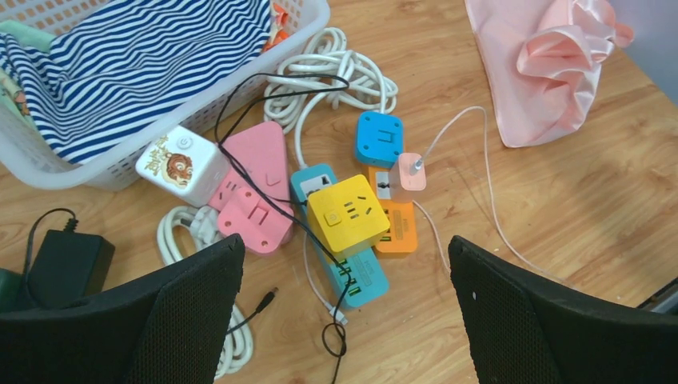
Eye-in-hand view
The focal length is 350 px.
**Where's the pale plug located at [409, 171] relative to the claw, left or right?**
Aligning the TCP with the pale plug located at [409, 171] requires a shift to the right.

**How far forward until the jaws are level with the pale plug located at [409, 171]? (in centimetres)**
Along where the gripper points, the separation between its tips and the pale plug located at [409, 171] is 16.9 centimeters.

